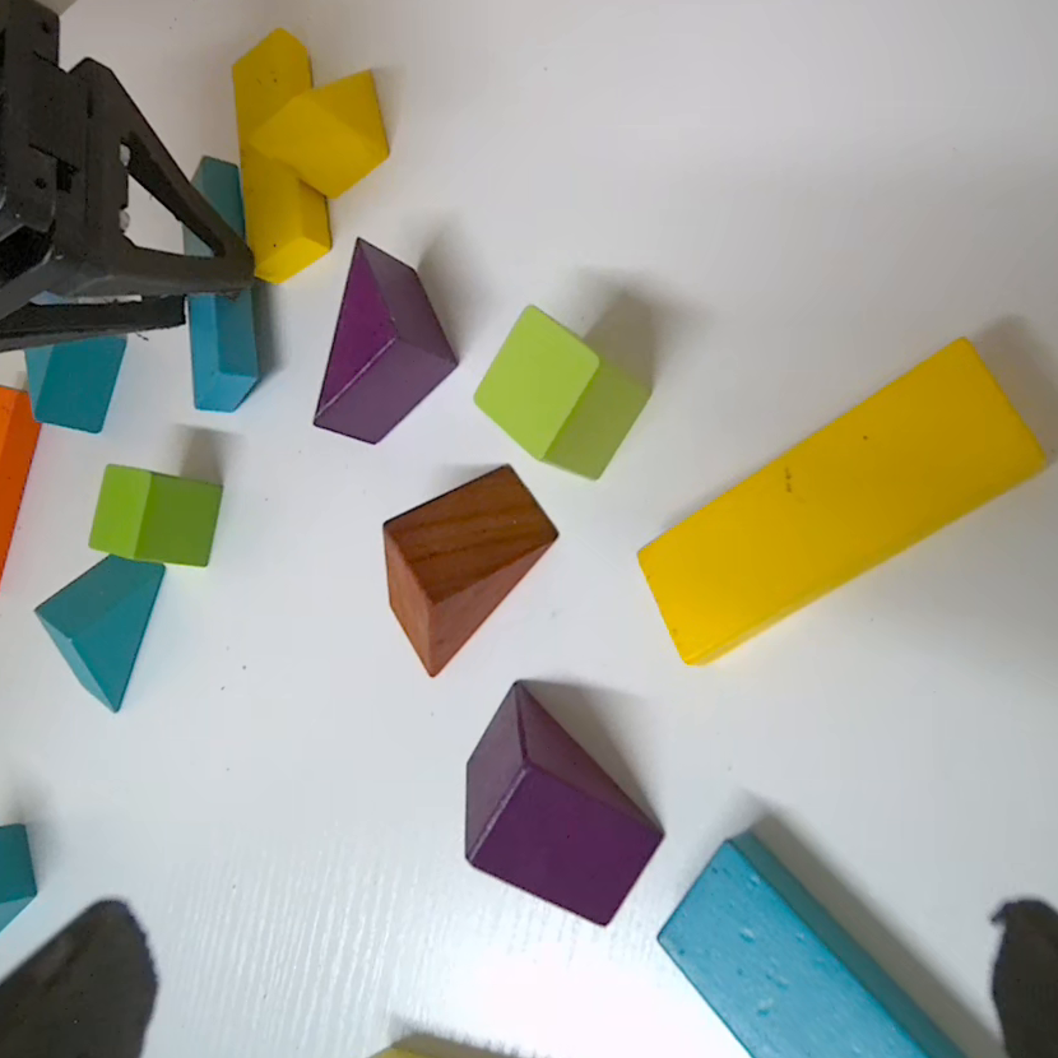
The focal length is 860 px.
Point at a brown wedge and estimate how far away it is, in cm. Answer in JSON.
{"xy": [467, 569], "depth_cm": 23.4}
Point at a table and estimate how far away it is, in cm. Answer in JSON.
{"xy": [1035, 50], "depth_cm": 20.3}
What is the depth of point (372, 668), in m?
0.273
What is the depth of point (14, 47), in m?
0.255
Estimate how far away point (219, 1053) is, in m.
0.276
